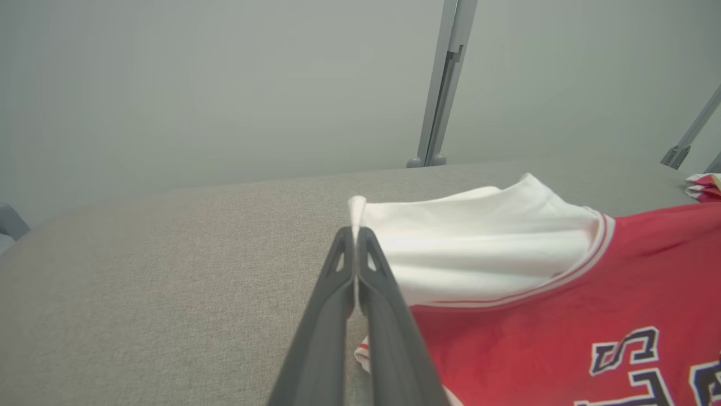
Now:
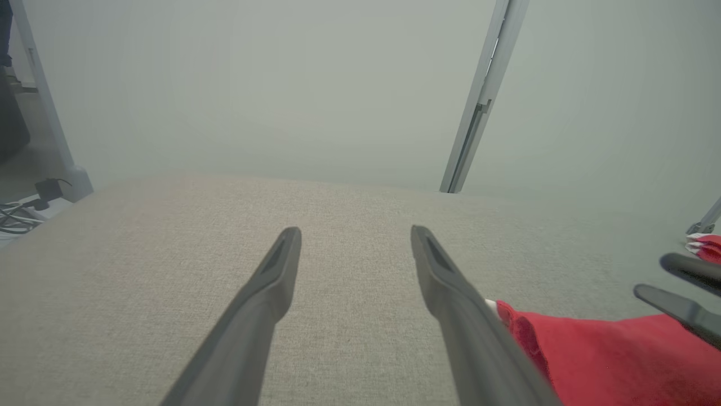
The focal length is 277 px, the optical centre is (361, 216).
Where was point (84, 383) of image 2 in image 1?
out of view
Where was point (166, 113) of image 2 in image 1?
[82, 121]
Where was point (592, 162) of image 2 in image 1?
[573, 100]
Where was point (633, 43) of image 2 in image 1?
out of view
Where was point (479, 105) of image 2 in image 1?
[449, 53]
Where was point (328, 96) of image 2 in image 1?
[273, 68]
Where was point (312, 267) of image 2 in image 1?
[286, 322]
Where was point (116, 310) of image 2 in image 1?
out of view
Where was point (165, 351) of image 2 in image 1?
out of view
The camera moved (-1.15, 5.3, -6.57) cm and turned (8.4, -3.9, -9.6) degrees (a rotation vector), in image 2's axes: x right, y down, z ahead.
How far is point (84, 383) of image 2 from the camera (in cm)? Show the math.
Match in image 1: out of view, so can't triangulate
Depth ≈ 16.0 cm
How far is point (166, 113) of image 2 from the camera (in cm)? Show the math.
Match in image 1: (82, 121)
Lens distortion: too large to triangulate
Depth ≈ 61.3 cm
